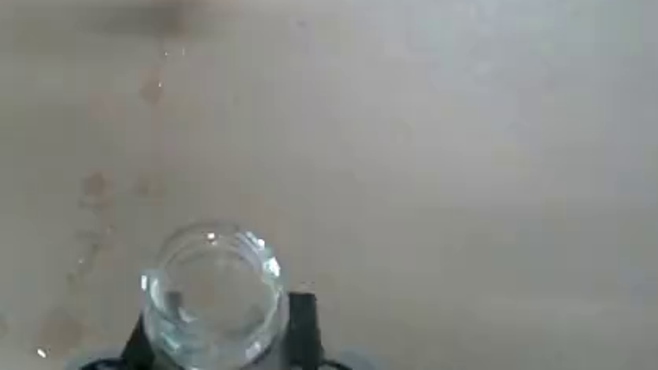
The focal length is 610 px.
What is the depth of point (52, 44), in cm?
33.0
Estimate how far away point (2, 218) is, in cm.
29.2
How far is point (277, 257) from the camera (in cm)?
28.0
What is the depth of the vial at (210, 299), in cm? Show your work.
Real size ≈ 3.0 cm
Endpoints: (144, 299), (287, 299)
Size in the image = 287 - 144 = 143 px
Depth = focal length × real size / size in the image = 610 × 3.0 / 143 = 12.8 cm
